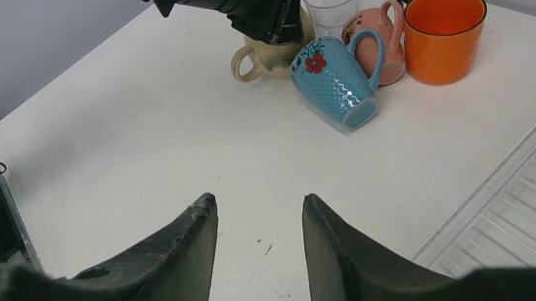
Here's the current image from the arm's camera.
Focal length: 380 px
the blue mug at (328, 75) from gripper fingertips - 33 centimeters
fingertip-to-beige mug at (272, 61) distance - 40 centimeters
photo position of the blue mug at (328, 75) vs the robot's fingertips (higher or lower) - higher
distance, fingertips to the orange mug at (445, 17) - 45 centimeters
